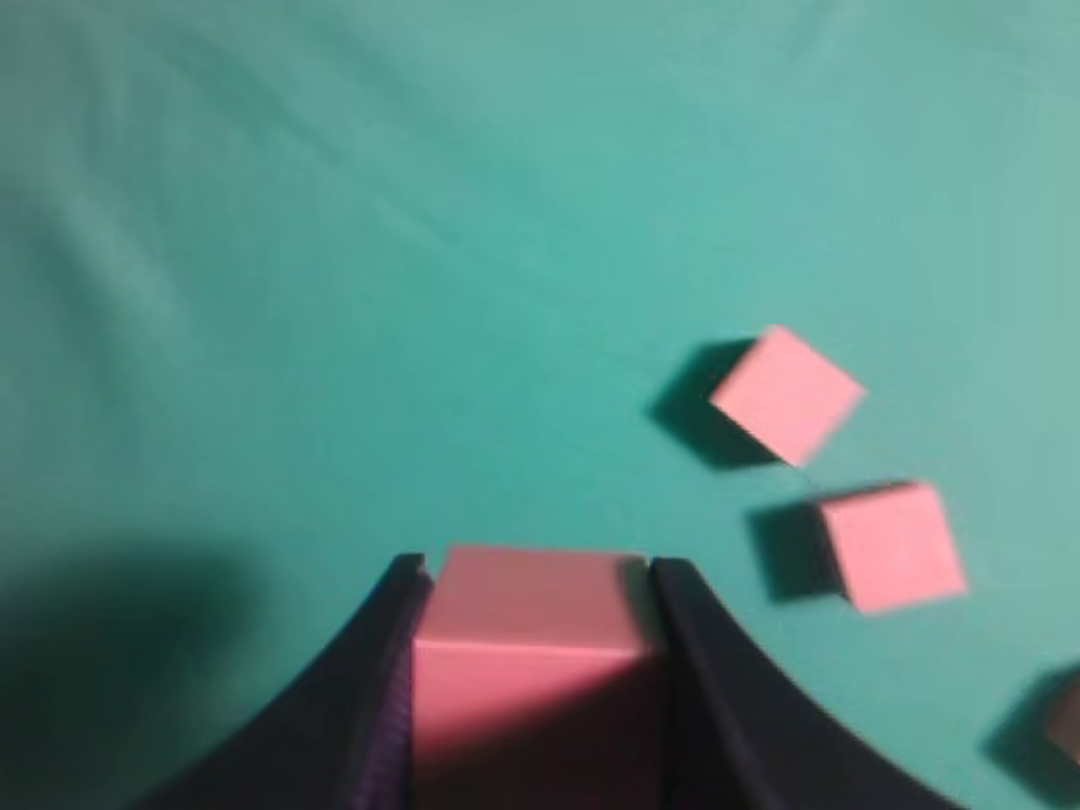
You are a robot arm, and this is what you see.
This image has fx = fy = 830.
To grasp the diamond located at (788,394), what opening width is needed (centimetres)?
3.2 centimetres
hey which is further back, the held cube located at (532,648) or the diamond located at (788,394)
the diamond
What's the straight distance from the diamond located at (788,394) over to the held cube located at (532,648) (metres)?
0.163 metres
